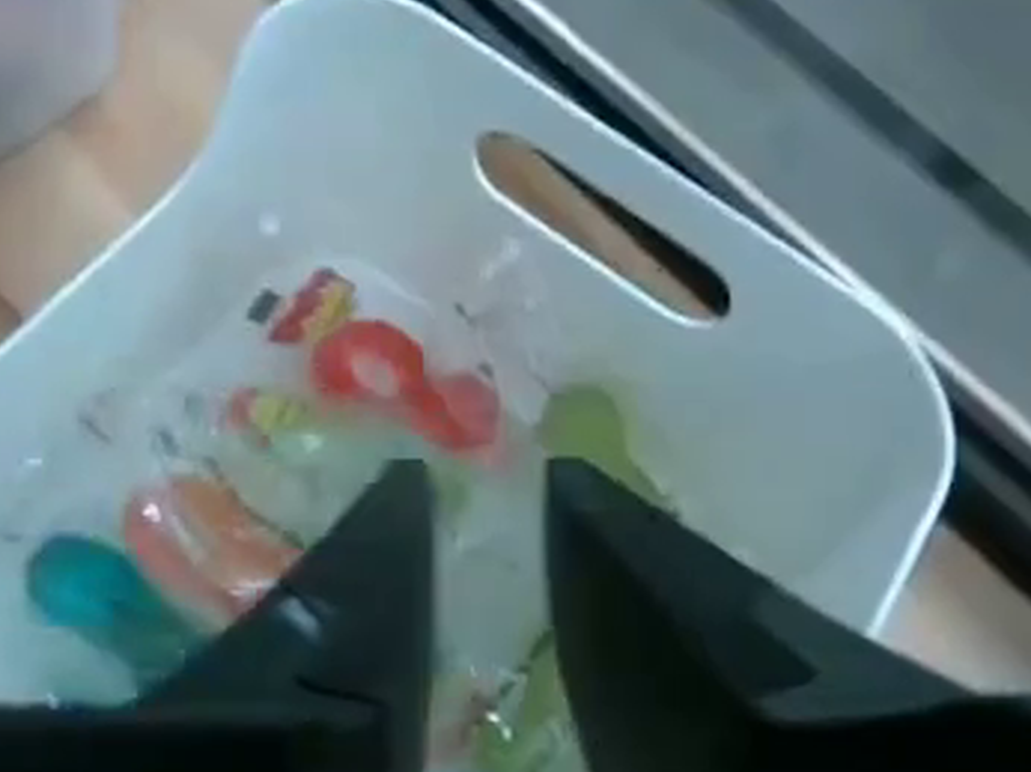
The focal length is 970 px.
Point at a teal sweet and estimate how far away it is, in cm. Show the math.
Position in the image: (87, 591)
Opposite edges: (82, 634), (141, 575)
Span in pixels = √((141 − 82)² + (634 − 575)²) = 83 px
Actual span ≈ 1.7 cm
Depth = focal length × actual span ÷ span in pixels = 970 × 1.7 ÷ 83 = 19.9 cm
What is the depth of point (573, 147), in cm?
17.7
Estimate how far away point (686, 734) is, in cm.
6.8
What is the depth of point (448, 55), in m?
0.178
